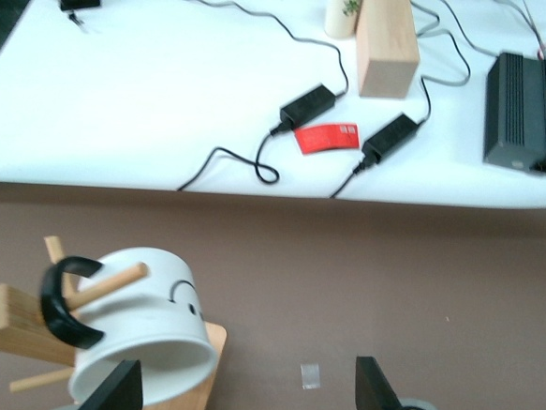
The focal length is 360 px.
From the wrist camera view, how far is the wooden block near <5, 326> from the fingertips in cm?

~13.3 cm.

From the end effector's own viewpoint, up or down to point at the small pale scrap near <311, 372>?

Down.

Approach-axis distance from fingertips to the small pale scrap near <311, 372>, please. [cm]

~31.5 cm.

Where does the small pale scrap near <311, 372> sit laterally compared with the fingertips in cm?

Right by 6.1 cm.

